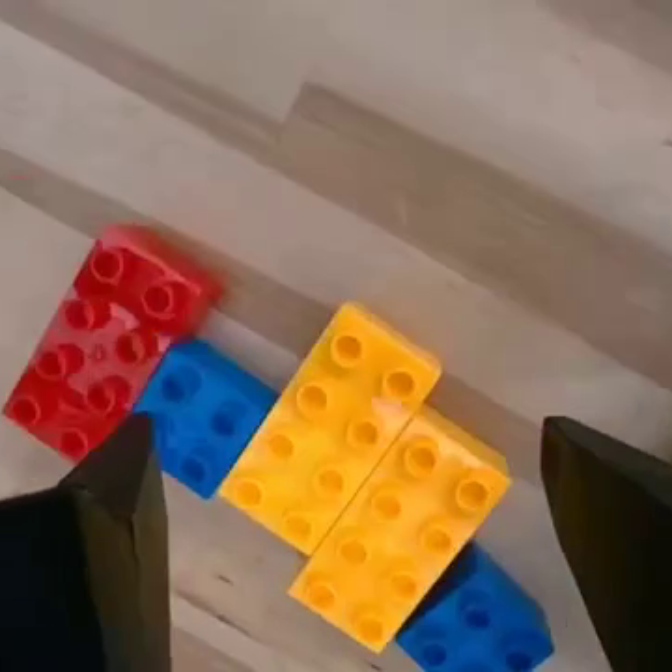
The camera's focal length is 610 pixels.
1. right or left: where does the red block at (x=142, y=295) have to go to get to the yellow brick at (x=366, y=376)?
1) left
2) right
2
2. Is the width of the red block at (x=142, y=295) too great for fingers that open to 1cm?
1) Yes
2) No
1
3. Vertical direction only, in the image: which way is the red block at (x=142, y=295) from the blue block at (x=204, y=400), up or down?
1) down
2) up
2
4. Should the blue block at (x=204, y=400) go left or right if it is to be horizontally centred in this photo?
1) right
2) left
1
5. Would you say the yellow brick at (x=366, y=376) is narrower than 5.7cm?
1) No
2) Yes
2
